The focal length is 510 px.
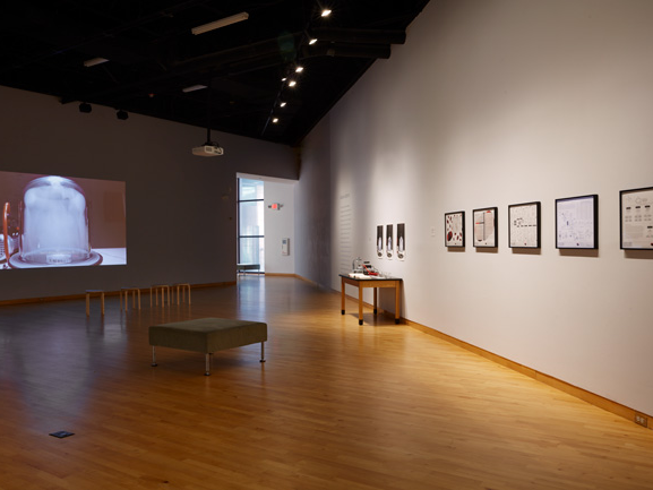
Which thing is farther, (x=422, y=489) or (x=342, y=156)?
(x=342, y=156)

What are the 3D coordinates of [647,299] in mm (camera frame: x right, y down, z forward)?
(2369, 400, 3753)

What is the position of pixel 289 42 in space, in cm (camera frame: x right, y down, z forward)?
(-65, -355, 891)

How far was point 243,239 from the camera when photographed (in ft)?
75.8

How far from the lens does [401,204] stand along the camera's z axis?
353 inches

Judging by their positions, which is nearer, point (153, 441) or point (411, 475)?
point (411, 475)

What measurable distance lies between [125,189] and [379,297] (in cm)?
783

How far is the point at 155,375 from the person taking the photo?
17.8 ft

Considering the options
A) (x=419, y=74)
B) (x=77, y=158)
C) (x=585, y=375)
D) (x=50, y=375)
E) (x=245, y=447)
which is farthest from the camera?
(x=77, y=158)

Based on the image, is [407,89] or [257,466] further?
[407,89]

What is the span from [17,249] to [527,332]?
1121cm

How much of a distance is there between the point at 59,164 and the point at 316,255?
313 inches

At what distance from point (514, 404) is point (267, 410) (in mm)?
2103

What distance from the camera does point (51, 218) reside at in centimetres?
1223

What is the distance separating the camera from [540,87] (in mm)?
5010

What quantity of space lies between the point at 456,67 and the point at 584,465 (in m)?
5.27

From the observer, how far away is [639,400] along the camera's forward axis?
12.6ft

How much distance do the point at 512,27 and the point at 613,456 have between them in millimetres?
4316

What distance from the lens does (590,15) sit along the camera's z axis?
4311 millimetres

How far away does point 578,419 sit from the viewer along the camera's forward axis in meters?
3.98

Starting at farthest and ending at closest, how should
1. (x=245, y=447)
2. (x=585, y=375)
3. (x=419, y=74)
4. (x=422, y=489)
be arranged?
(x=419, y=74)
(x=585, y=375)
(x=245, y=447)
(x=422, y=489)

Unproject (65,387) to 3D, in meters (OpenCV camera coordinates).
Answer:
(-2.53, 1.38, 4.93)

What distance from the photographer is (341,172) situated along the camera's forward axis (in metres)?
13.2
